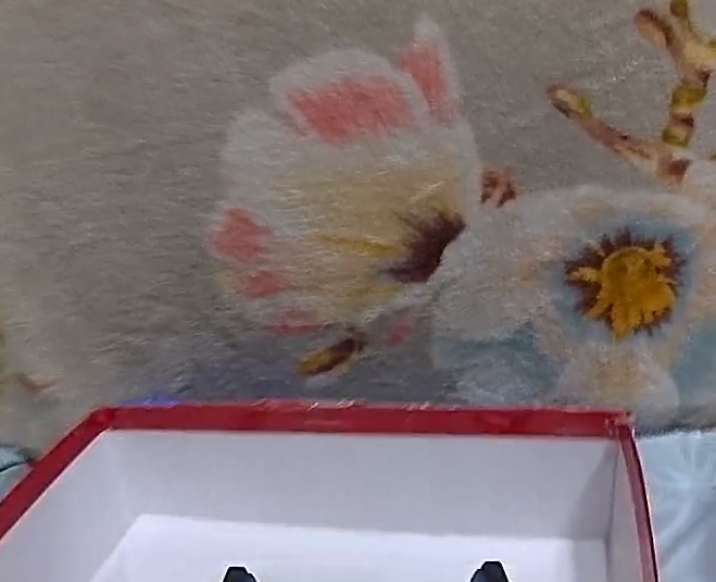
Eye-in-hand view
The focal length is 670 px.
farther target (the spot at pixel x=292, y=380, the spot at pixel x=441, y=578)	the spot at pixel x=292, y=380
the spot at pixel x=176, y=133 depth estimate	0.397 m
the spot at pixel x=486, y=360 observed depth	0.429 m
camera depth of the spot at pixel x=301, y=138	0.383 m
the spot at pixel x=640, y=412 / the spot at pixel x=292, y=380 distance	0.238 m
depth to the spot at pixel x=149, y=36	0.372 m
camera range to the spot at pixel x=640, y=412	0.409 m
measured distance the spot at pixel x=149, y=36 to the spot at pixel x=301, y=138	0.113 m
